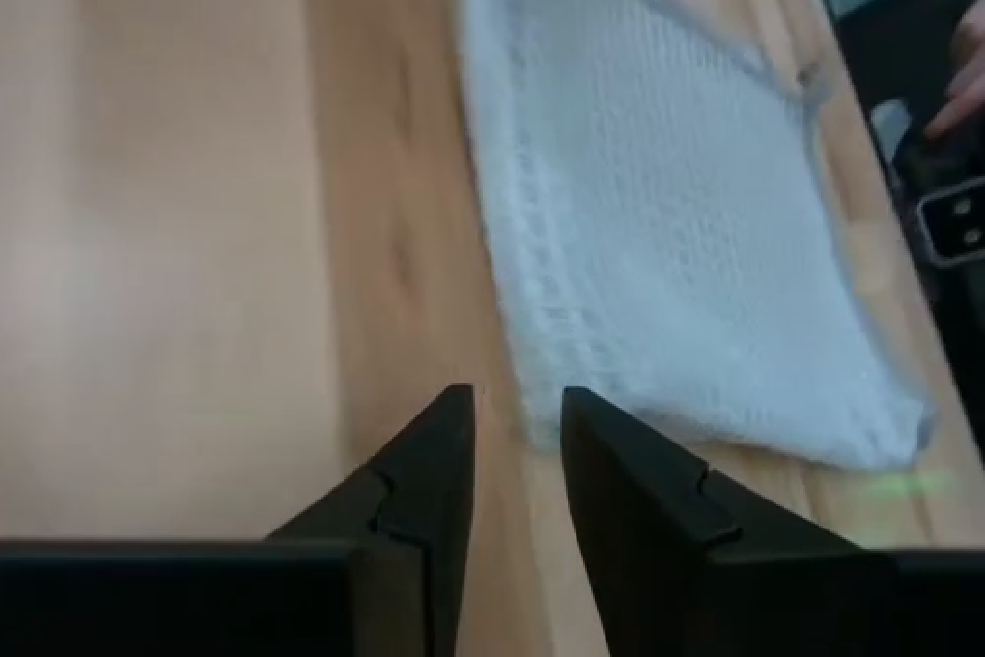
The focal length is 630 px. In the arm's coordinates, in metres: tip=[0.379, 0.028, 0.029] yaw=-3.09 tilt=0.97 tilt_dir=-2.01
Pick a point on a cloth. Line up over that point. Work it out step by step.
Cloth: pixel (684, 211)
Where the gripper would land: (462, 452)
Gap right in the image ≈ 0.081 m
Gap up in the image ≈ 0.087 m
Image right, in the arm's axes = (cos(yaw), sin(yaw)) = (cos(-3.09), sin(-3.09)) = (-0.999, -0.052)
Image up, in the arm's axes = (-sin(yaw), cos(yaw)) = (0.052, -0.999)
Move = gap right × image right + gap up × image up = 0.081 × (-0.999, -0.052) + 0.087 × (0.052, -0.999) = (-0.076, -0.091) m
Goal = tip + move = (0.379, 0.028) + (-0.076, -0.091) = (0.303, -0.063) m
Distance to move = √((-0.076)² + (-0.091)²) = 0.119 m
Lined up already (within 0.02 m)? 0.119 ≥ 0.02, so no
